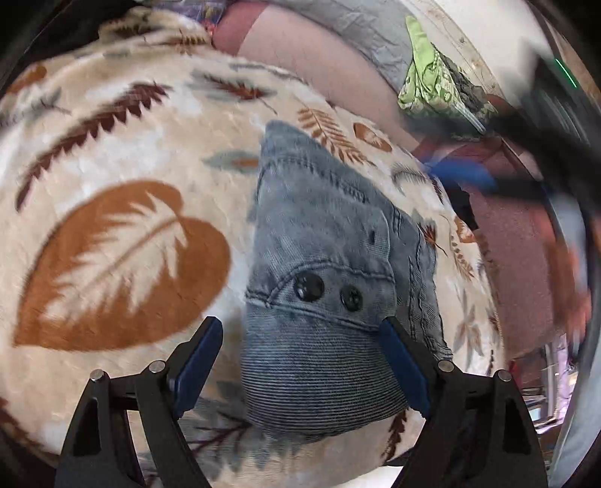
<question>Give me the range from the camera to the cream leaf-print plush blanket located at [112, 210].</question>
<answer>~0.113m</answer>
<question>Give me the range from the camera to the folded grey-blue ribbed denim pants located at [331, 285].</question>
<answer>~0.111m</answer>
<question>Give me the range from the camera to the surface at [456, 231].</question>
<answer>~0.512m</answer>
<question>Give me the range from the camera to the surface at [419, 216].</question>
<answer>~0.390m</answer>
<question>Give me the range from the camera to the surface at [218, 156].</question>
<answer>~0.187m</answer>
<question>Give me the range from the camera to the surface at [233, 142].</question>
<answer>~0.208m</answer>
